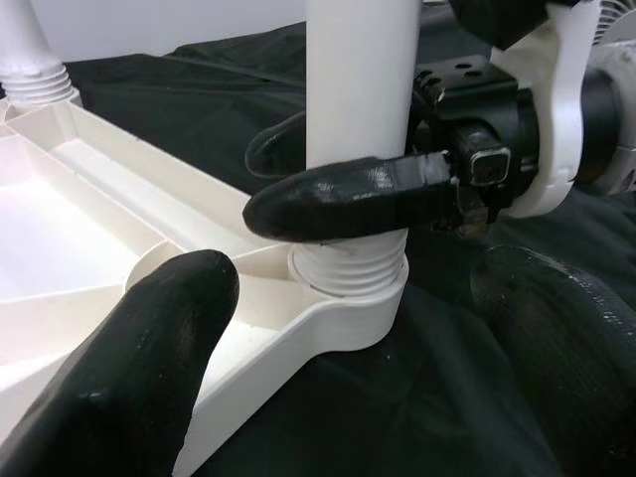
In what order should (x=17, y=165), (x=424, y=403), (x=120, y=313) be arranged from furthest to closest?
(x=17, y=165)
(x=424, y=403)
(x=120, y=313)

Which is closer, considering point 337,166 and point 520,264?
point 520,264

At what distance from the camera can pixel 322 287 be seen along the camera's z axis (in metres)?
0.174

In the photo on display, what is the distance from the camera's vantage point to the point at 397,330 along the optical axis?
0.200 metres

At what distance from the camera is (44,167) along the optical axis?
0.284 meters

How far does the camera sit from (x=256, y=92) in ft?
1.498

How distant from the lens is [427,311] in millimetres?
209

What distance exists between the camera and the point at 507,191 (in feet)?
0.473

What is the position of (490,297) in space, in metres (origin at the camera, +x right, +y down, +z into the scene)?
(0.037, 0.014, 0.091)

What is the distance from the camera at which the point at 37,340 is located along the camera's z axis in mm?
180

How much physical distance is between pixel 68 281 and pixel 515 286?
0.733 feet

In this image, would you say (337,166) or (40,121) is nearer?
(337,166)

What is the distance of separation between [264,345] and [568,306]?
107mm

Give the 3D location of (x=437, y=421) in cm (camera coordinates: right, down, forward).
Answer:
(4.5, 7.5, 16.4)

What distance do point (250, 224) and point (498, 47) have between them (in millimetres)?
98

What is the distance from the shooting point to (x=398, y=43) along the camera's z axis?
0.420 ft

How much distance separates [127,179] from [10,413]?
199mm

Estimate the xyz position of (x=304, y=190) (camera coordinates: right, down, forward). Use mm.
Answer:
(-6, -14, 127)

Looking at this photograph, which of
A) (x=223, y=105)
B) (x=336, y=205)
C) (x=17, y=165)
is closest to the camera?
(x=336, y=205)

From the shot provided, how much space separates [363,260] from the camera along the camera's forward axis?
16.2 centimetres

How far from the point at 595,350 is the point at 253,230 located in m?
0.108

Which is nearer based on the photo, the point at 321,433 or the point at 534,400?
the point at 534,400

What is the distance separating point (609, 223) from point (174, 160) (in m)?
0.286
